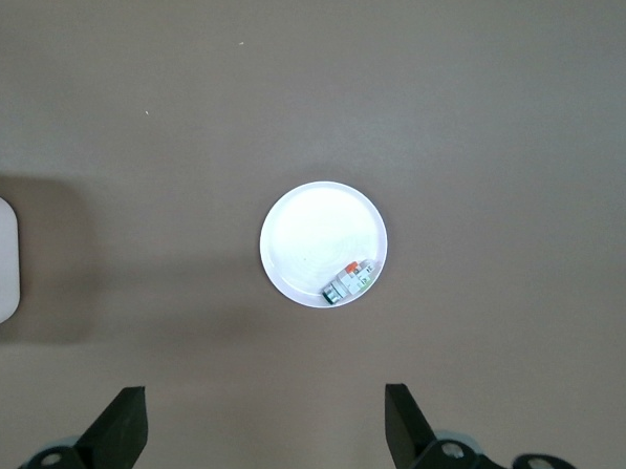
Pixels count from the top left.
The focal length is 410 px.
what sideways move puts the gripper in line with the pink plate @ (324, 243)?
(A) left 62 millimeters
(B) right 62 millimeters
(B) right 62 millimeters
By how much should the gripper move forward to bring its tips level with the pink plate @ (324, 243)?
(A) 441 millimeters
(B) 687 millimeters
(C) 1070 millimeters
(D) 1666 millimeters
(A) 441 millimeters
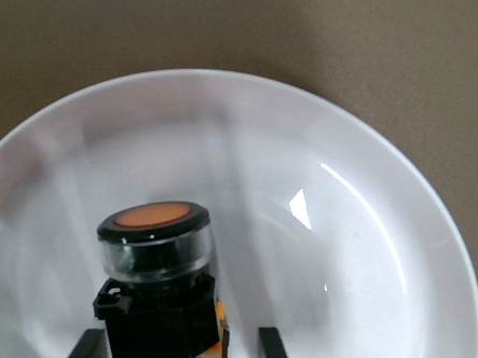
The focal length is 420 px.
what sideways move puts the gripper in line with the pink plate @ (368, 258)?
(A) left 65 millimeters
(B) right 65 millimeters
(B) right 65 millimeters
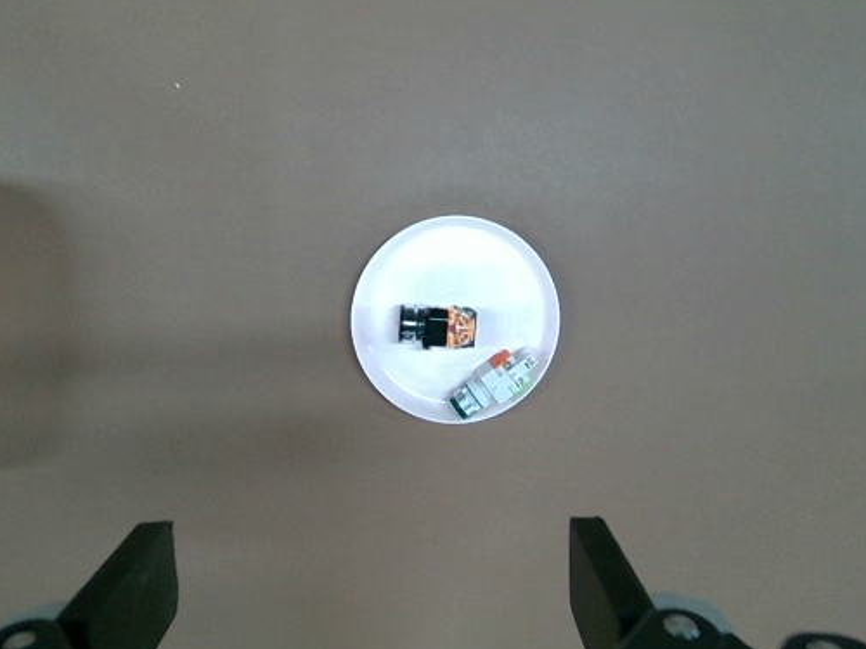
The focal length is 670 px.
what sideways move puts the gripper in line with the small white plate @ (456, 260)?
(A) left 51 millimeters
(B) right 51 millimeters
(B) right 51 millimeters
